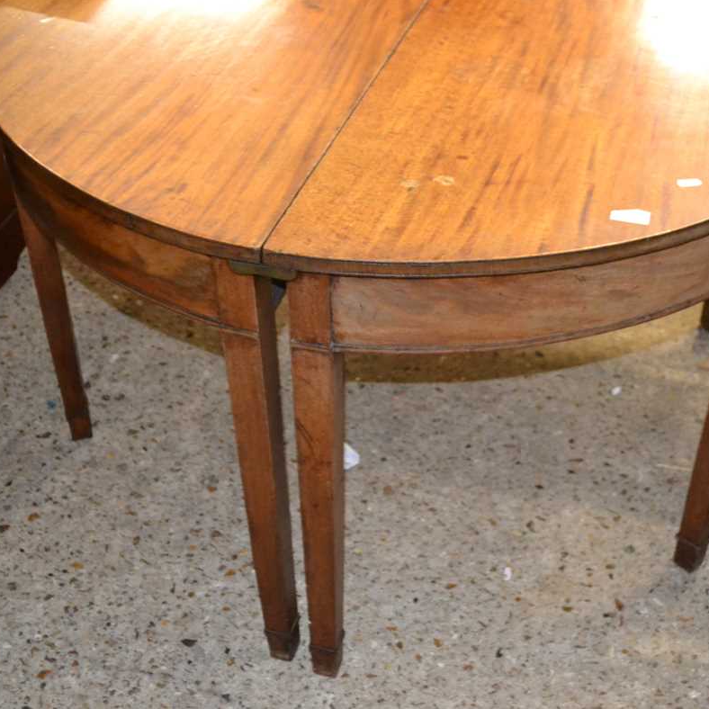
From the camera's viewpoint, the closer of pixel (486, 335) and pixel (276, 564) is pixel (486, 335).
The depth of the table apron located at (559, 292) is 7ft.
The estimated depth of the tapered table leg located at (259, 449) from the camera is 7ft.
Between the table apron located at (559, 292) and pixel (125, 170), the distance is 2ft.
